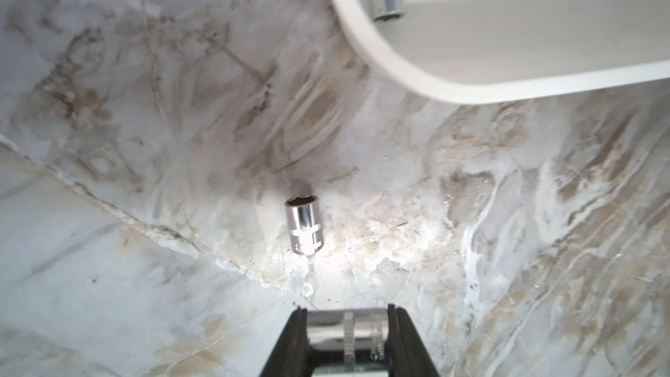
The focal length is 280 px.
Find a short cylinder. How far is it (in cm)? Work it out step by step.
Position in the image: (305, 229)
Edge pixels: (287, 228), (320, 223)
Span in pixels = √((320 − 287)² + (228 − 223)²) = 33 px
True span ≈ 1.7 cm
Distance from the camera = focal length × true span / span in pixels = 280 × 1.7 / 33 = 14.4 cm
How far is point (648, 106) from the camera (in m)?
0.17
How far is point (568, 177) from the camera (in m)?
0.17
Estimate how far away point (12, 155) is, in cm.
13.4
